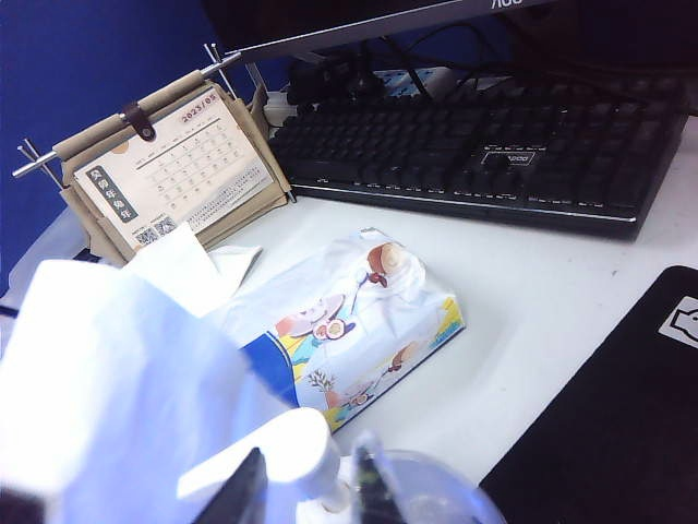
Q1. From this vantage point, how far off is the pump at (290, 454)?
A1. 12.3 centimeters

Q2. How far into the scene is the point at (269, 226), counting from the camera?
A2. 53.0 centimeters

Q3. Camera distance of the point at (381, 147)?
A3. 48.6 centimeters

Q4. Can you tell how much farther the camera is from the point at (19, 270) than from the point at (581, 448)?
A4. 35.3 centimeters

